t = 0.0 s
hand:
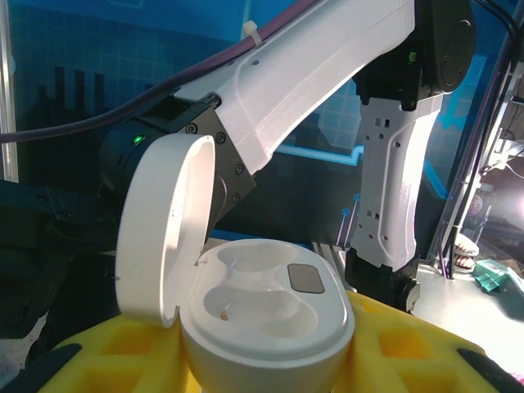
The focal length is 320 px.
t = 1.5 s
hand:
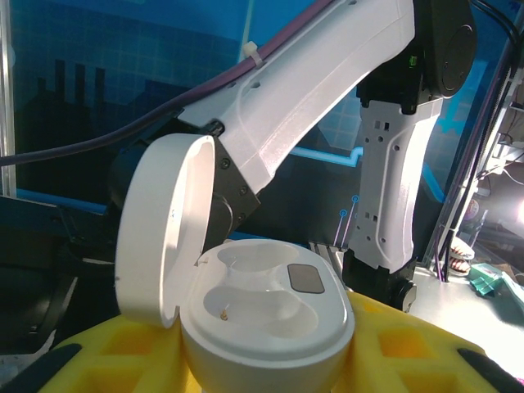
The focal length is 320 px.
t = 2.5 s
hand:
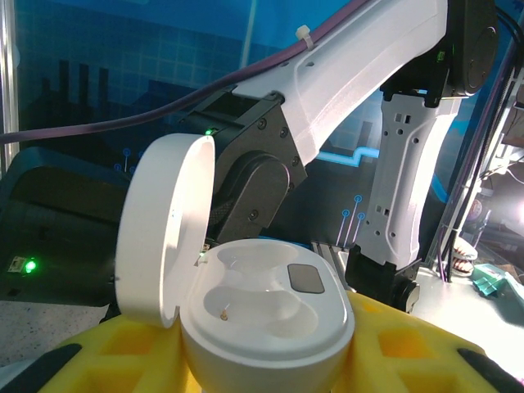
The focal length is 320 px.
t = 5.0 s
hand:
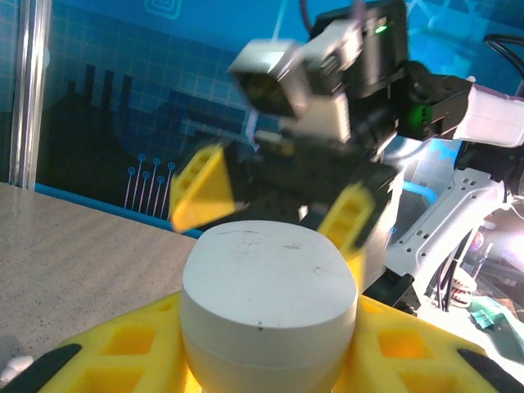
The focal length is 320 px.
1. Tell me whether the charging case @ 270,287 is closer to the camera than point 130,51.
yes
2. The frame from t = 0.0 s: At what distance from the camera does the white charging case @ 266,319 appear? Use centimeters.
approx. 7.7 cm
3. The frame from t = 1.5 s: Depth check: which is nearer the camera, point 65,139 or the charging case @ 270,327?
the charging case @ 270,327
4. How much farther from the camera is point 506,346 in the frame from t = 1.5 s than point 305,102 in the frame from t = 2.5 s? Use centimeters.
31.8 cm
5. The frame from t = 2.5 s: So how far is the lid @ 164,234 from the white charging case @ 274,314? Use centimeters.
approx. 3.3 cm
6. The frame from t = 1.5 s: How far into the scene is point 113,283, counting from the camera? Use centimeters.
approx. 17.4 cm
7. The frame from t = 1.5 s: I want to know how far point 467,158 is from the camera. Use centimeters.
approx. 66.7 cm
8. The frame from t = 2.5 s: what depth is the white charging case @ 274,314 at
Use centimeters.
approx. 7.5 cm
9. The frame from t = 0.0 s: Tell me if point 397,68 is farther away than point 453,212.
no
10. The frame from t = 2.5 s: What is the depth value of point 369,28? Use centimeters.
approx. 21.6 cm
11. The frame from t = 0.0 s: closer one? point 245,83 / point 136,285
point 136,285
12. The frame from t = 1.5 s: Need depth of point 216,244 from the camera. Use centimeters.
approx. 17.4 cm
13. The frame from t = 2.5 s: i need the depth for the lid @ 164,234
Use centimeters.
approx. 6.3 cm
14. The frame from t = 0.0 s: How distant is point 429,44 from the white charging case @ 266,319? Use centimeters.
approx. 26.3 cm
